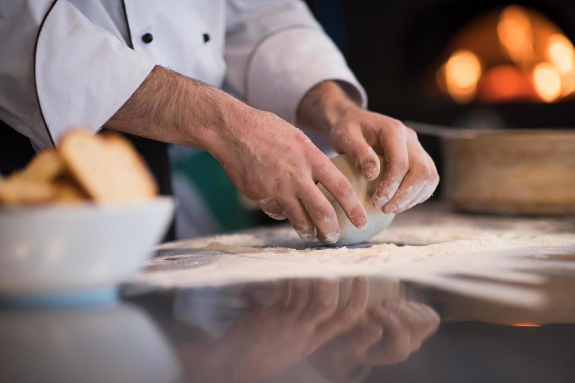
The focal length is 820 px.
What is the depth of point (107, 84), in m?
0.781
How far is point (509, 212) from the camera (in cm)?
120.1
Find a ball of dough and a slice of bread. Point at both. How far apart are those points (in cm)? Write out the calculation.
Ball of dough: at (366, 200), depth ≈ 86.3 cm
Slice of bread: at (106, 166), depth ≈ 54.9 cm
Offset across the image ≈ 20.5 cm
Depth offset = 86.3 - 54.9 = 31.4 cm
Total distance = √(offset across the image² + depth offset²) = √(20.5² + 31.4²) = 37.5 cm
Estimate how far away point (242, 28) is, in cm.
118.1
